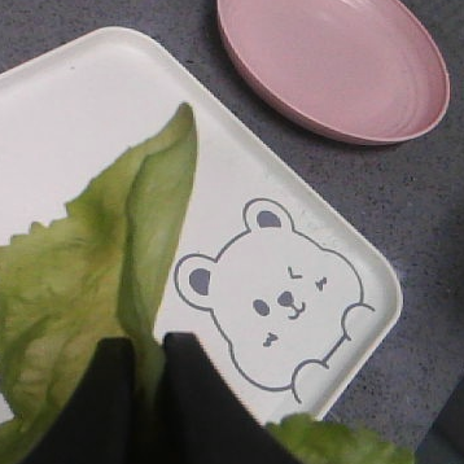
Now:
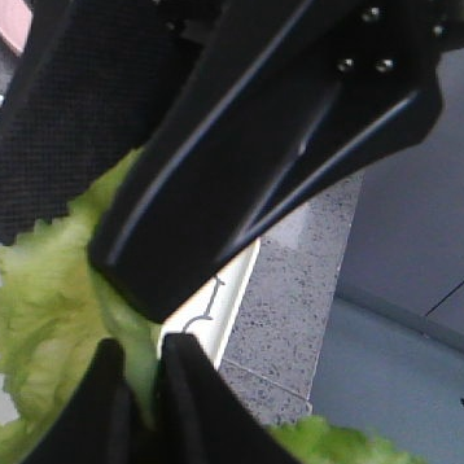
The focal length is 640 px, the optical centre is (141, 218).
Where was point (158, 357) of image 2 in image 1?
on the gripper
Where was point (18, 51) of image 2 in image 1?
[234, 55]
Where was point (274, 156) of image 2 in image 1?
moved
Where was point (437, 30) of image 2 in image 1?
moved
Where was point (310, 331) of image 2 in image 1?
[417, 418]
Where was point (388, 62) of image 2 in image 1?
out of view
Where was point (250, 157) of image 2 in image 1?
moved
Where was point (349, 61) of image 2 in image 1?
out of view
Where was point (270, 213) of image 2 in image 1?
moved
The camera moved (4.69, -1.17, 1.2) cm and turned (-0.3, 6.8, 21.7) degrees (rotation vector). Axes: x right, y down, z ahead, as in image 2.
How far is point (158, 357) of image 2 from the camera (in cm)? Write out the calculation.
Match in image 1: it moves with the camera, so can't triangulate
Depth ≈ 10.8 cm
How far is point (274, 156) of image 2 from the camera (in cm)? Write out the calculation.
Match in image 1: it moved, so can't triangulate
Depth ≈ 12.6 cm
